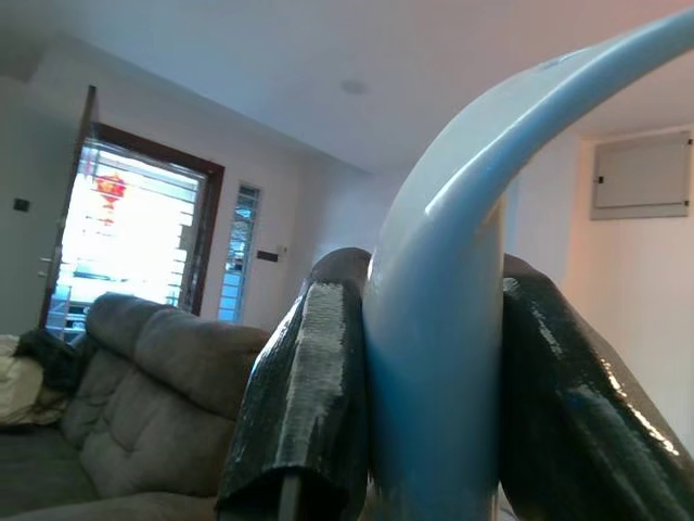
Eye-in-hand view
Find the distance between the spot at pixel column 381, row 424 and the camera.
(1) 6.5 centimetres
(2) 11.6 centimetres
(1) 6.5 centimetres
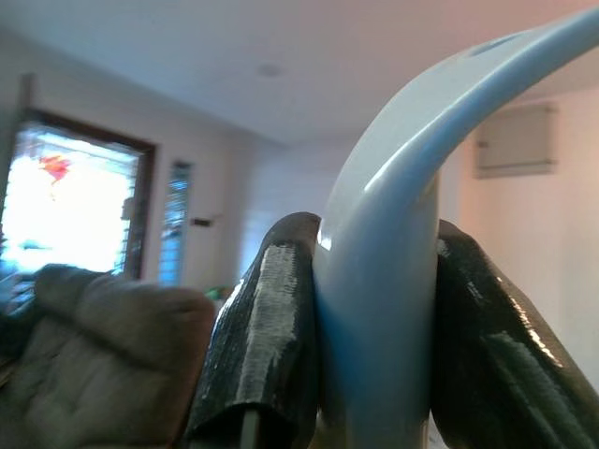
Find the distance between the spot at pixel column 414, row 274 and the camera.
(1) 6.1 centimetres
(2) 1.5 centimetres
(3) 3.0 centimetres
(1) 6.1 centimetres
